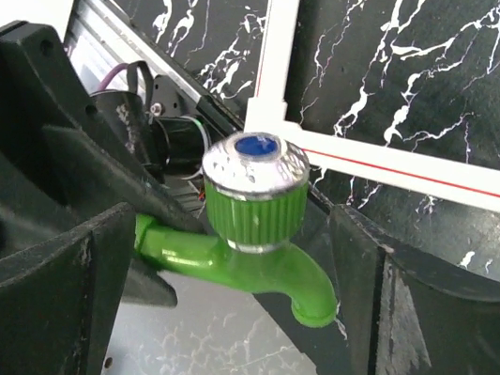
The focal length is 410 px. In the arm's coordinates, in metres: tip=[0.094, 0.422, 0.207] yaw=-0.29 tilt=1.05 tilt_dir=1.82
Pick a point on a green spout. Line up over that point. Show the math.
Green spout: at (197, 255)
Where the gripper would land: (230, 213)
Error right in the image ≈ -0.022 m
Error up in the image ≈ -0.020 m
Image right, in the arm's axes = (cos(yaw), sin(yaw)) = (cos(-0.29), sin(-0.29)) = (0.958, -0.286)
Image up, in the arm's axes = (-sin(yaw), cos(yaw)) = (0.286, 0.958)
Move = error right × image right + error up × image up = -0.022 × (0.958, -0.286) + (-0.020) × (0.286, 0.958) = (-0.027, -0.013) m
Goal = tip + move = (0.094, 0.422) + (-0.027, -0.013) = (0.067, 0.409) m
Length of the move = √((-0.027)² + (-0.013)²) = 0.030 m
Lined up before the move (within 0.02 m)? 0.030 ≥ 0.02, so no
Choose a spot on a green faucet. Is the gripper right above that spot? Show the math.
Green faucet: at (250, 259)
Where the gripper would land: (230, 213)
Error right in the image ≈ 0.000 m
Error up in the image ≈ -0.020 m
Image right, in the arm's axes = (cos(yaw), sin(yaw)) = (cos(-0.29), sin(-0.29)) = (0.958, -0.286)
Image up, in the arm's axes = (-sin(yaw), cos(yaw)) = (0.286, 0.958)
Move = error right × image right + error up × image up = 0.000 × (0.958, -0.286) + (-0.020) × (0.286, 0.958) = (-0.006, -0.019) m
Goal = tip + move = (0.094, 0.422) + (-0.006, -0.019) = (0.088, 0.403) m
Length of the move = √((-0.006)² + (-0.019)²) = 0.01992 m
Lined up (within 0.02 m)? 0.01992 < 0.02, so yes
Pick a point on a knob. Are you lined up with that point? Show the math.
Knob: at (255, 165)
Where the gripper would land: (230, 213)
Error right in the image ≈ 0.017 m
Error up in the image ≈ 0.018 m
Image right, in the arm's axes = (cos(yaw), sin(yaw)) = (cos(-0.29), sin(-0.29)) = (0.958, -0.286)
Image up, in the arm's axes = (-sin(yaw), cos(yaw)) = (0.286, 0.958)
Move = error right × image right + error up × image up = 0.017 × (0.958, -0.286) + 0.018 × (0.286, 0.958) = (0.021, 0.012) m
Goal = tip + move = (0.094, 0.422) + (0.021, 0.012) = (0.115, 0.434) m
Length of the move = √(0.021² + 0.012²) = 0.024 m
Lined up (within 0.02 m)? 0.024 ≥ 0.02, so no
